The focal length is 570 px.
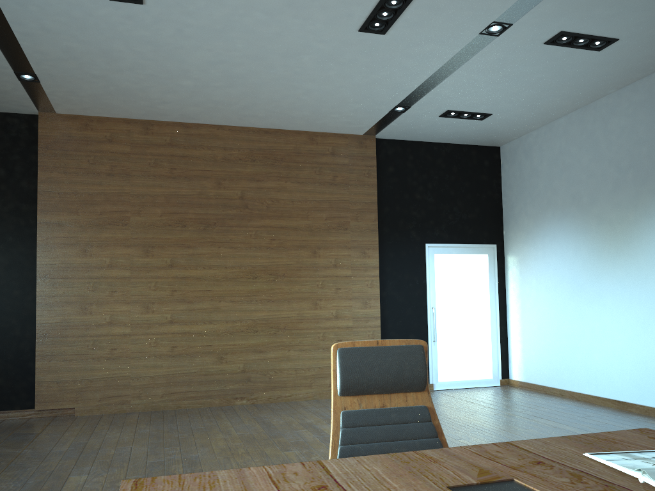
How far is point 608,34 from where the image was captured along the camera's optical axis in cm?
524

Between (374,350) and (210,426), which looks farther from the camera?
(210,426)

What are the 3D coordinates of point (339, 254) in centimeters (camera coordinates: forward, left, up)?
(793, -17, 24)

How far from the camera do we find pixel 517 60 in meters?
5.75

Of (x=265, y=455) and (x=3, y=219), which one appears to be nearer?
(x=265, y=455)

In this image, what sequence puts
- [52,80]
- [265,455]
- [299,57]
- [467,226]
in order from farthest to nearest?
[467,226] > [52,80] > [299,57] > [265,455]

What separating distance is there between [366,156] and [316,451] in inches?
181

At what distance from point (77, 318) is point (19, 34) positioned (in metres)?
3.30

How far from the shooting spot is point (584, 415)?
20.5 ft

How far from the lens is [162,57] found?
5526 millimetres

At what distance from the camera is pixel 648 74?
618 centimetres

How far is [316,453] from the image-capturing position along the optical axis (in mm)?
4863

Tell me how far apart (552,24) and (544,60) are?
771mm

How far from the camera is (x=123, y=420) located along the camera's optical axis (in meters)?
6.48

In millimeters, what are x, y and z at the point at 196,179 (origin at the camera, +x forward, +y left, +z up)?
(7442, 1718, 1214)

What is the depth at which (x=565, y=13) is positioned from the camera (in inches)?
190

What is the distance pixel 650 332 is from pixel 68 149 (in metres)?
7.13

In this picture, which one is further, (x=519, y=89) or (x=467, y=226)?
(x=467, y=226)

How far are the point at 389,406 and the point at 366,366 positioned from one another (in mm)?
188

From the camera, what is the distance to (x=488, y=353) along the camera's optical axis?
8.63 m

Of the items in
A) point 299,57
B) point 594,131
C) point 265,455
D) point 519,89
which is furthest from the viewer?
point 594,131

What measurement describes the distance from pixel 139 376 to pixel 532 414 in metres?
4.72

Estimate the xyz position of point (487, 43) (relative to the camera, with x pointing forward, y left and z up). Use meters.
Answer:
(5.38, -1.52, 2.16)
